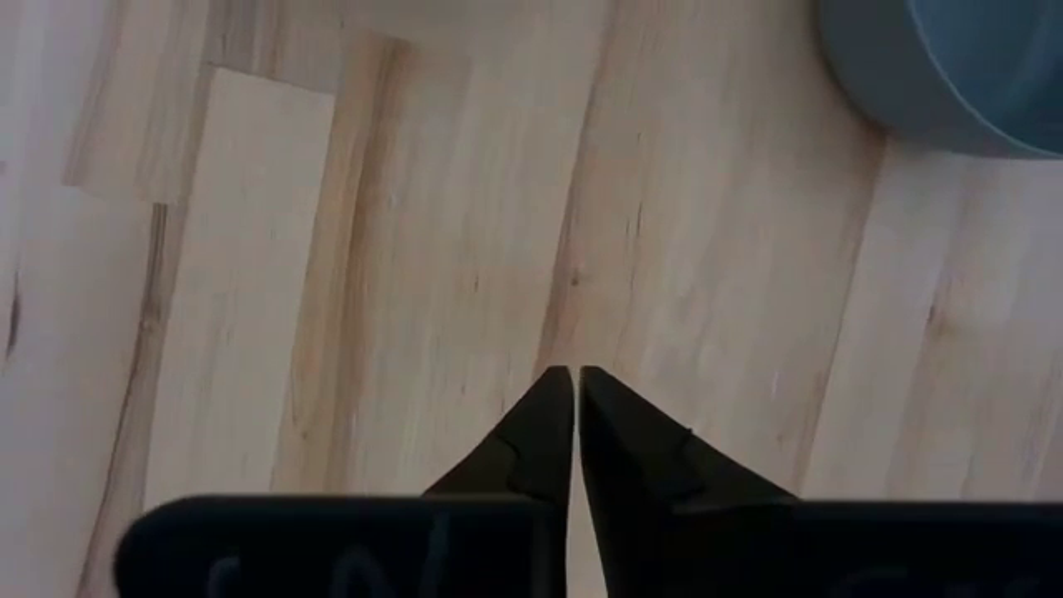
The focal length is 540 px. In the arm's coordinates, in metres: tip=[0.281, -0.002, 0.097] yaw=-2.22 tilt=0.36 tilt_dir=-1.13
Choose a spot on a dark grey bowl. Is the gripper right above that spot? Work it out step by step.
Dark grey bowl: at (972, 47)
Going straight down, the gripper lands at: (516, 343)
Gap right in the picture ≈ 0.209 m
Gap up in the picture ≈ 0.130 m
Picture right, in the arm's axes = (cos(yaw), sin(yaw)) = (cos(-2.22), sin(-2.22)) = (-0.605, -0.797)
Picture up, in the arm's axes = (-sin(yaw), cos(yaw)) = (0.797, -0.605)
Move = gap right * picture right + gap up * picture up = 0.209 * (-0.605, -0.797) + 0.130 * (0.797, -0.605) = (-0.023, -0.245) m
New position = tip + move = (0.281, -0.002) + (-0.023, -0.245) = (0.258, -0.247) m
Distance to move = sqrt((-0.023)^2 + (-0.245)^2) = 0.246 m
Lined up (within 0.02 m)? 0.246 >= 0.02, so no
